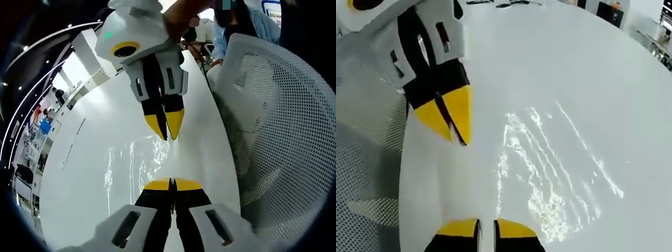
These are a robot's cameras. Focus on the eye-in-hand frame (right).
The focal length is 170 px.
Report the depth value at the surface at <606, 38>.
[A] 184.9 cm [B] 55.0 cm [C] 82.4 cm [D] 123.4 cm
B
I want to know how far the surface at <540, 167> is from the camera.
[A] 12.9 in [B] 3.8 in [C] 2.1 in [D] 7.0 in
D
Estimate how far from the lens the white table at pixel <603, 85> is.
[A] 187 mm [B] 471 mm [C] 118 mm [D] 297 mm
D
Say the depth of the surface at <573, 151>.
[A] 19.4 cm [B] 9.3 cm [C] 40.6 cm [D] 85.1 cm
A
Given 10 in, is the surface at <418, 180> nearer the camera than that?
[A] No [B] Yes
B
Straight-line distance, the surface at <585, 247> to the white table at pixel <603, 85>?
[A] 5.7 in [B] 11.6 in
B
